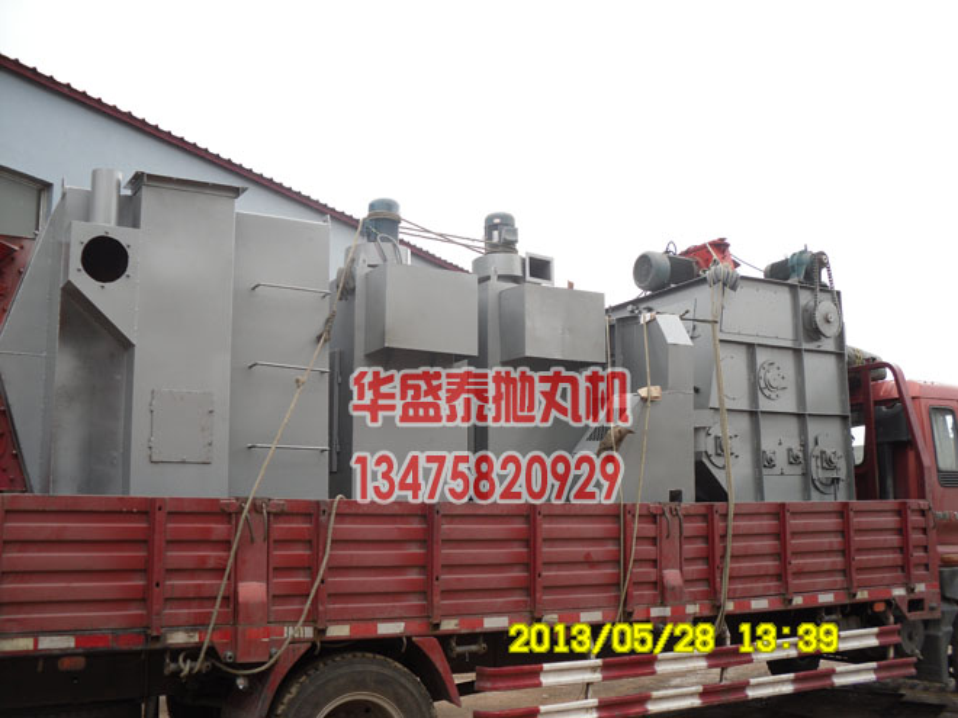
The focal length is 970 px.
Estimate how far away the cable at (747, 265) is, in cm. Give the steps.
Edges: (732, 256), (764, 271)
Physical size: about 29.6 cm
Apparent size = sqrt((764 - 732)^2 + (271 - 256)^2) = 35 px
Distance = focal length * physical size / apparent size = 970 * 29.6 / 35 = 820.3 cm
